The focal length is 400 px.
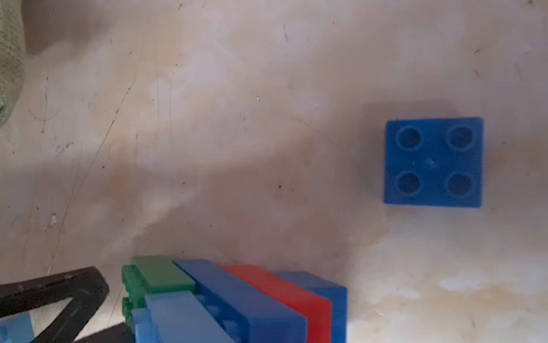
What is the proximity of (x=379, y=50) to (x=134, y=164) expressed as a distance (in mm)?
137

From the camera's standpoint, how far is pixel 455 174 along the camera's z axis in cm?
17.7

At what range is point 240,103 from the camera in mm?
217

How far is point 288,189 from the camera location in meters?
0.21

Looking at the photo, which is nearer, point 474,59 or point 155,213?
point 474,59

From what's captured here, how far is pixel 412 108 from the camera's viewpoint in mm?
202

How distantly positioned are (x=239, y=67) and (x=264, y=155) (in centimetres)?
4.6

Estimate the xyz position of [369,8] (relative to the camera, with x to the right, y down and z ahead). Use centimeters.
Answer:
(4.1, -7.0, 20.8)

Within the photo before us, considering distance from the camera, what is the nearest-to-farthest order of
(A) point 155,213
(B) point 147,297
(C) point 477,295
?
(B) point 147,297 → (C) point 477,295 → (A) point 155,213

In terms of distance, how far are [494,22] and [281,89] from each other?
0.09m

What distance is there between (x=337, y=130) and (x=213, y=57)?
0.07 m

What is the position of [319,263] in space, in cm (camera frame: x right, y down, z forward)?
(1.9, 4.1, 20.5)

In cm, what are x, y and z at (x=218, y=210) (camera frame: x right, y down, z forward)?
(-3.1, 2.0, 21.5)

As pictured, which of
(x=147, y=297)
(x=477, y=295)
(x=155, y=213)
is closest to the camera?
(x=147, y=297)

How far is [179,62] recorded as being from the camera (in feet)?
0.74

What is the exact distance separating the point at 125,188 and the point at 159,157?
0.03m

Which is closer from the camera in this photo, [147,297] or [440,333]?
[147,297]

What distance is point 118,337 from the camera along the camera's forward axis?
0.424ft

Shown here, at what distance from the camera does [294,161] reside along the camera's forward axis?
210 mm

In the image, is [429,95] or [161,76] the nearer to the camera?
[429,95]

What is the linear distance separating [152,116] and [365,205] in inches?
4.76

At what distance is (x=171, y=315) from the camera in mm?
125

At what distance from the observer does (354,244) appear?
0.663ft
